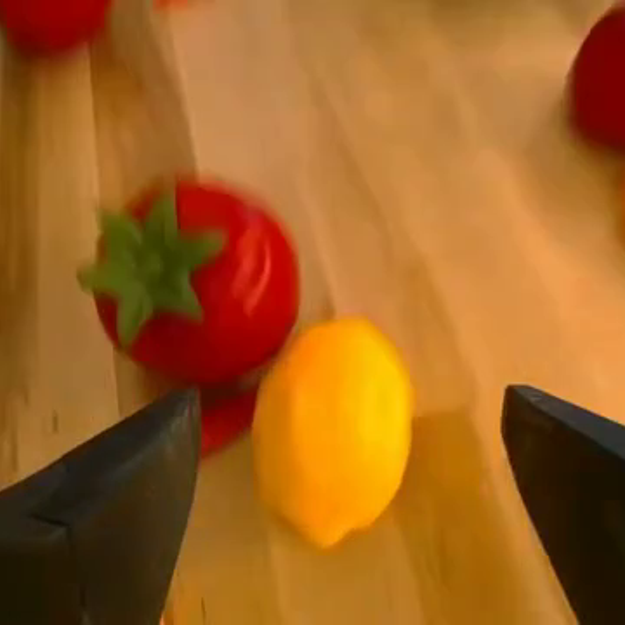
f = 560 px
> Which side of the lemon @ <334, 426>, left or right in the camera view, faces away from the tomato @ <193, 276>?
Right
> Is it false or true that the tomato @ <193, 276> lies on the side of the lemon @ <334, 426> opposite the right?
True
